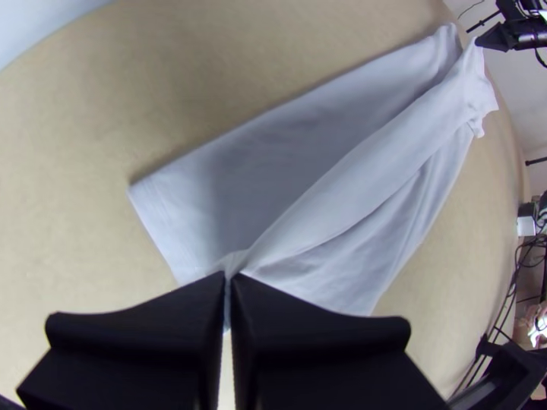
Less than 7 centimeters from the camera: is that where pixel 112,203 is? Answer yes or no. No.
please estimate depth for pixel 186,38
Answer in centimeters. 18.9
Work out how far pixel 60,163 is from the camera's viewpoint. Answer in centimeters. 14.5
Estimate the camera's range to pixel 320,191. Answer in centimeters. 20.8
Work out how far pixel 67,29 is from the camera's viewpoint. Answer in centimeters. 14.7
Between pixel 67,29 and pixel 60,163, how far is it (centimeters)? 14.2
